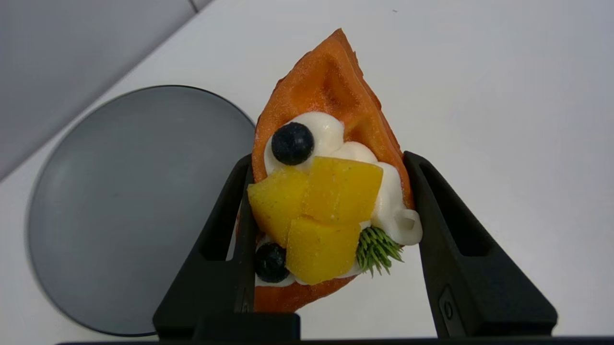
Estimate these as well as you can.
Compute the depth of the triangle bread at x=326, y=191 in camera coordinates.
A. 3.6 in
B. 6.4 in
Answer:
A
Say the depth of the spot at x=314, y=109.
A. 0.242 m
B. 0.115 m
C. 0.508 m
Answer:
B
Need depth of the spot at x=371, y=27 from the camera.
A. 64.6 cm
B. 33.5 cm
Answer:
B
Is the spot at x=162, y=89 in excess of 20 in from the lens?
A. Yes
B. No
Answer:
B
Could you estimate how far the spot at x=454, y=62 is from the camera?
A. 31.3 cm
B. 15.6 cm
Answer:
A
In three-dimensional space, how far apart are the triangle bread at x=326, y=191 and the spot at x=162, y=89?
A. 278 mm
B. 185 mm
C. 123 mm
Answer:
A
